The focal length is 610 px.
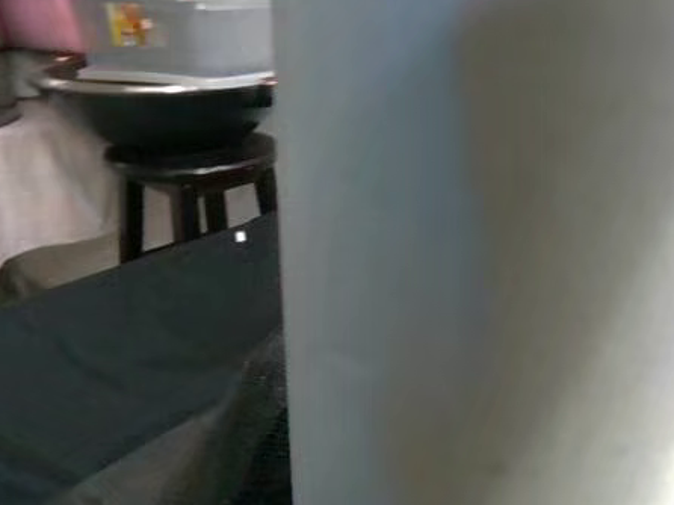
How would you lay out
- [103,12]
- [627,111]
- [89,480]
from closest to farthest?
[627,111] < [89,480] < [103,12]

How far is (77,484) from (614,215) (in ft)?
1.049

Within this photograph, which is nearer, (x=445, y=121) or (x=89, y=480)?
(x=445, y=121)

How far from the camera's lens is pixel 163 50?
2.828ft

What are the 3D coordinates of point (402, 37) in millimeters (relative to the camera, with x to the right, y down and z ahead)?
(5, -16, 45)

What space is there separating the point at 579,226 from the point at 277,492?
1.69 inches

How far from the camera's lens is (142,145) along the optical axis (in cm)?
93.3

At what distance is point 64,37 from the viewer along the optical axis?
0.870 m

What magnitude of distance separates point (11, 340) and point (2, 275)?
22.57 inches

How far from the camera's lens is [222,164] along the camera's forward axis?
0.962 meters

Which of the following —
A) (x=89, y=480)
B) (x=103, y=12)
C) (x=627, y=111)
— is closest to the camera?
(x=627, y=111)

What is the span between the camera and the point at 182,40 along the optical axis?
876 millimetres

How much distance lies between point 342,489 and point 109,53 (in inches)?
35.64

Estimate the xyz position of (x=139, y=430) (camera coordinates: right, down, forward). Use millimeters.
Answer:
(-107, 97, 341)

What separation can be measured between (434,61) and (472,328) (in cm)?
2.2

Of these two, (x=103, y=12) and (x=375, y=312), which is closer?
(x=375, y=312)

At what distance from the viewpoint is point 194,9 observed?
2.869 ft

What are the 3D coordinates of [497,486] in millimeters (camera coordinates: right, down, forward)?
(15, 22, 57)

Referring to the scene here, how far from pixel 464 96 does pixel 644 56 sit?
13 millimetres

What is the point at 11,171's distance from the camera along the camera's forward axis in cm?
88.0

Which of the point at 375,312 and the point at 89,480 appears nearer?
the point at 375,312

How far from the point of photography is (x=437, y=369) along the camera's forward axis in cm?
5.5

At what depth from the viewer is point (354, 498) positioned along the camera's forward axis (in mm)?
63
